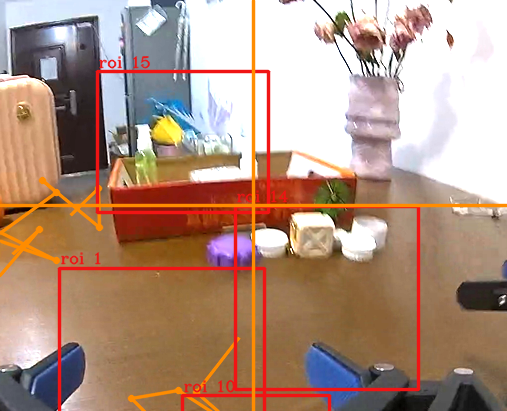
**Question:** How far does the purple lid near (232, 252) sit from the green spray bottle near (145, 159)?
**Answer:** About 0.279 m

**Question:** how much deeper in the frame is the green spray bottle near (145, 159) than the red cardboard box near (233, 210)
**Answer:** About 0.115 m

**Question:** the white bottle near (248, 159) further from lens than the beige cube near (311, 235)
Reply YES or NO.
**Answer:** YES

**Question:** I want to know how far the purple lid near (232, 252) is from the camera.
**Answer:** About 0.380 m

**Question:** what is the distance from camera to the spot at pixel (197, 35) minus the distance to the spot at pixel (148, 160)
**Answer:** About 2.236 m

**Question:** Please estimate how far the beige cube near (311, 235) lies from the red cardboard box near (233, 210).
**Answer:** About 0.110 m

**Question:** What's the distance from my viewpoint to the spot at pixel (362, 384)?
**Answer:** About 0.093 m

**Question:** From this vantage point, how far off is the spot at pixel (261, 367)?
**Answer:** About 0.233 m

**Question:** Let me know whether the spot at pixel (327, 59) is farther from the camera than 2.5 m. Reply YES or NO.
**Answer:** NO

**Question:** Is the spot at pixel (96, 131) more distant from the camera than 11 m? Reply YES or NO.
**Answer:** NO

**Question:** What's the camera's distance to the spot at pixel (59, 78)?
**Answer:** About 4.137 m

